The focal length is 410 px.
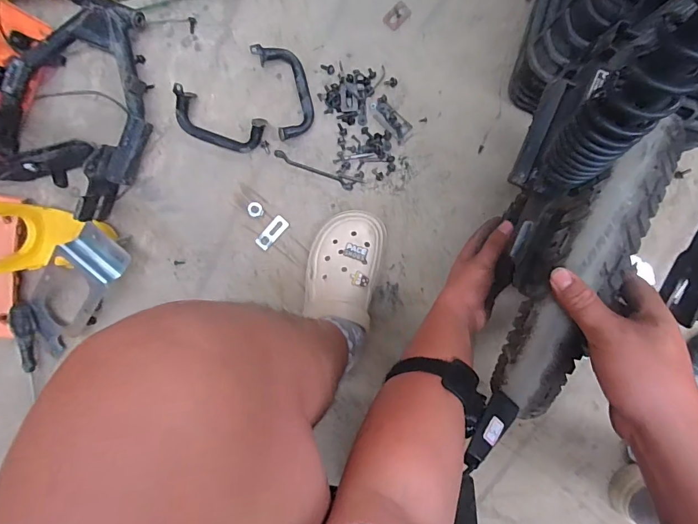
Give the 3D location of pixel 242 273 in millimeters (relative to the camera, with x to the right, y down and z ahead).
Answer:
(-177, 18, 731)

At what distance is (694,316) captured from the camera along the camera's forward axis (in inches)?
14.66

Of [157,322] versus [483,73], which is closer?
[157,322]

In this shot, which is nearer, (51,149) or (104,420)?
(104,420)

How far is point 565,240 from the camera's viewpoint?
323 millimetres

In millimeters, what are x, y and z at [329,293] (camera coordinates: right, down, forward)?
(-25, 46, 633)

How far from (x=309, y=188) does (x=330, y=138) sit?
0.298 ft

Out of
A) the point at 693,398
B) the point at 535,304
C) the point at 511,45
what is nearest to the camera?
the point at 693,398

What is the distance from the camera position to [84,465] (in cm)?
19.9

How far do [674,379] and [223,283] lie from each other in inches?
25.44

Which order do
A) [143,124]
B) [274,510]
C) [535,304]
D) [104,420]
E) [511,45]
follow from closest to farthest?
[104,420] → [274,510] → [535,304] → [511,45] → [143,124]

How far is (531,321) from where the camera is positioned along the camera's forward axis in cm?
34.4

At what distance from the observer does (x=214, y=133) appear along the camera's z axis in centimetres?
69.4

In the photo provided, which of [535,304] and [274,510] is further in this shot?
[535,304]

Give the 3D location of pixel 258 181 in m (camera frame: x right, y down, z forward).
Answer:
(-0.148, -0.138, 0.708)

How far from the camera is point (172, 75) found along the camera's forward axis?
2.308 ft

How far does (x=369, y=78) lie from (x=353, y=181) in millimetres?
170

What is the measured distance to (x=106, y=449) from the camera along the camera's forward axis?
199mm

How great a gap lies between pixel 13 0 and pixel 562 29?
2.778ft

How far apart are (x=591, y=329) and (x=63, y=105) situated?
86.8 cm

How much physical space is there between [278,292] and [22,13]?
2.023ft

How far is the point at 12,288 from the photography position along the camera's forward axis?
0.75 m

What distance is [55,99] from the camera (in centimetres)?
74.6
